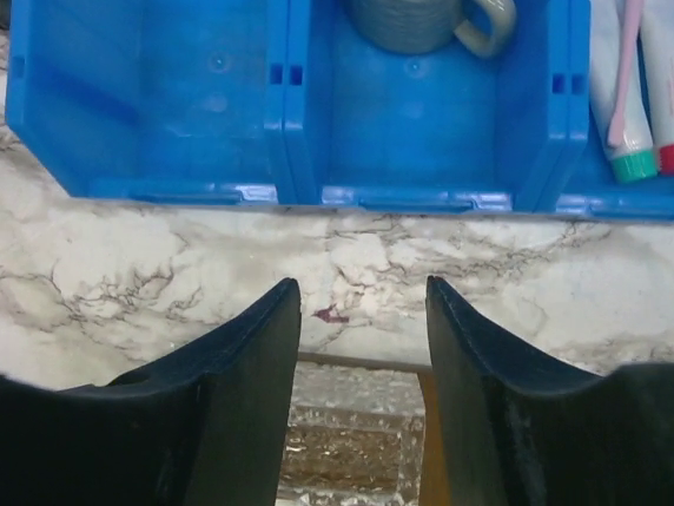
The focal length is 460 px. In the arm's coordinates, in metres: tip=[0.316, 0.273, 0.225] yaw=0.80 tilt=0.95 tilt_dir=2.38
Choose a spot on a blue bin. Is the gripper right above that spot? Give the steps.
Blue bin: pixel (147, 91)
Going straight down, the gripper lands at: (379, 273)
Error right in the image ≈ -0.178 m
Error up in the image ≈ 0.143 m
Image right, in the arm's axes = (cos(yaw), sin(yaw)) = (cos(0.80), sin(0.80)) = (0.697, 0.717)
Image up, in the arm's axes = (-sin(yaw), cos(yaw)) = (-0.717, 0.697)
Move = error right * image right + error up * image up = -0.178 * (0.697, 0.717) + 0.143 * (-0.717, 0.697) = (-0.227, -0.028) m
Target = tip + move = (0.316, 0.273) + (-0.227, -0.028) = (0.089, 0.245) m
Distance to move = sqrt((-0.227)^2 + (-0.028)^2) = 0.229 m
Lined up (within 0.02 m)? 0.229 >= 0.02, so no
